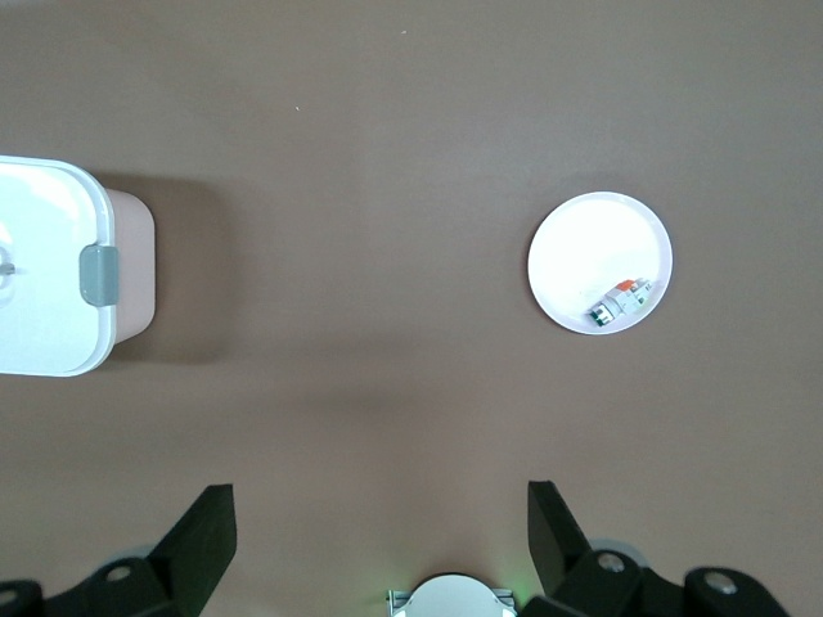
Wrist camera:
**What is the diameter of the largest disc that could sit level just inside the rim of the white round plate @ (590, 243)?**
around 0.17 metres

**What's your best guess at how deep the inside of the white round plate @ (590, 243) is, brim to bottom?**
around 0.01 metres

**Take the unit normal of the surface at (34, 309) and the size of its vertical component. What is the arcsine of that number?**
around 89 deg

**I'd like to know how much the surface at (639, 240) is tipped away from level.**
around 1 deg

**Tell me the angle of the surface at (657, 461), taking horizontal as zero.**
around 0 deg

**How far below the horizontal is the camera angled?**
around 81 deg

